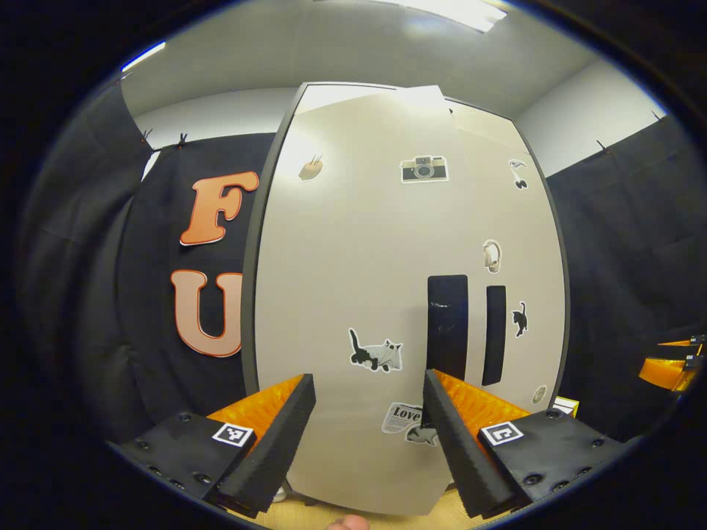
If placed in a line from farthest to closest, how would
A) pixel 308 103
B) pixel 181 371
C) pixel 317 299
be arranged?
pixel 181 371, pixel 308 103, pixel 317 299

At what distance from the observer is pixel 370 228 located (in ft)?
0.89

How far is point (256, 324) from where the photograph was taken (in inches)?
9.90

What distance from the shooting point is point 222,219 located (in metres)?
0.71

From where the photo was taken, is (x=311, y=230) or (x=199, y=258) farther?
(x=199, y=258)

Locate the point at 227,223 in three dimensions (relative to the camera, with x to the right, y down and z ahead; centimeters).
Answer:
(-42.8, -16.1, 71.0)

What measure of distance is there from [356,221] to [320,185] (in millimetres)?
76

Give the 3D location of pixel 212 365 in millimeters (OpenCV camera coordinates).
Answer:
(-478, 373, 616)

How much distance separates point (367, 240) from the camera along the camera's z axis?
26.6 cm

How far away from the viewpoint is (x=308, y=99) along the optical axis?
0.36 meters

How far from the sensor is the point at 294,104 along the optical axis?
0.36 metres

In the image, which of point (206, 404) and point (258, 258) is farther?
point (206, 404)

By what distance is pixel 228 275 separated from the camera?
0.67m

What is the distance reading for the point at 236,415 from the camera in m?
0.08

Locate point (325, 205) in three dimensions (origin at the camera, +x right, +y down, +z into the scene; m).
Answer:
(-0.035, -0.083, 0.281)

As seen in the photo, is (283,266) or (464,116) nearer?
(283,266)

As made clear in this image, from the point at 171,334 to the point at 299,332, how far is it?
0.70m

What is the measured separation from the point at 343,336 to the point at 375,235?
0.13 meters

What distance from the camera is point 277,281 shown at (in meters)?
0.26

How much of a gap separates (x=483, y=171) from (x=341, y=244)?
0.27 m

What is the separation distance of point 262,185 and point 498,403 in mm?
357

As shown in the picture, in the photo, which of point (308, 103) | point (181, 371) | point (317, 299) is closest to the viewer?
point (317, 299)

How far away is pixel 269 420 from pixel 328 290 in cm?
18.1
